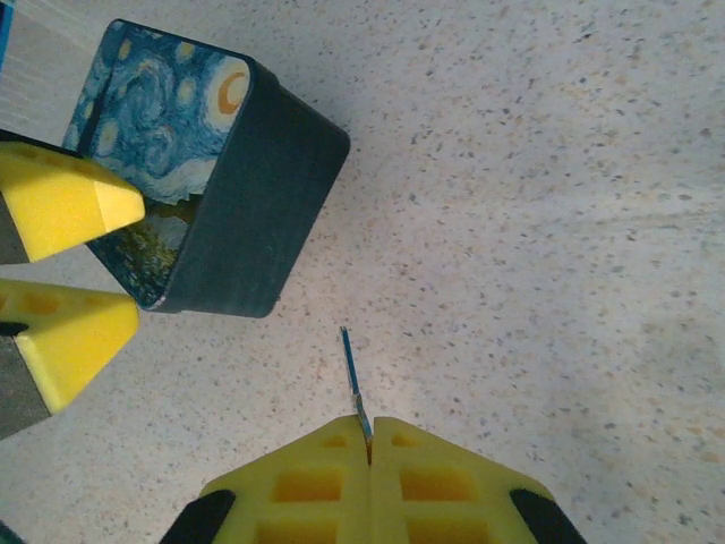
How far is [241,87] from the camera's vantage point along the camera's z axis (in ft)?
0.641

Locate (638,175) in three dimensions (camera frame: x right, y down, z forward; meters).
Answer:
(0.107, -0.039, 0.171)

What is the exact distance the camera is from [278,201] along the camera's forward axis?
9.07 inches

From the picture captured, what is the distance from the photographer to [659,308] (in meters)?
0.160

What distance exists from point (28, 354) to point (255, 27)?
11.18 inches

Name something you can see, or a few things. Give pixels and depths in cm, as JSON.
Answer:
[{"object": "speckled table", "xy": [544, 170], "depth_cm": 19.1}]

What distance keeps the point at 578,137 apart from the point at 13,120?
70.9 centimetres

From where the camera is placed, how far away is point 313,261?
0.256 meters

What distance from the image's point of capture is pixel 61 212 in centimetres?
20.7

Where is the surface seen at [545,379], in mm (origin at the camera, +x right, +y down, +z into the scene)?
(73, 41, 178)

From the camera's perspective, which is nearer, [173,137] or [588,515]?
[588,515]

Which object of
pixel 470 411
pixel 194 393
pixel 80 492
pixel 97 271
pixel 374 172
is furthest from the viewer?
pixel 97 271

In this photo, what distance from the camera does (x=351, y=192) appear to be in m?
0.248

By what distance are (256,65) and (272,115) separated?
22mm

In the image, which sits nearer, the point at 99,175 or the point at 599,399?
the point at 599,399

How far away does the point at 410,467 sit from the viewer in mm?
71

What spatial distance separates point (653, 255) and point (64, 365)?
0.205m

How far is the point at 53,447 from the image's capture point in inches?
15.43
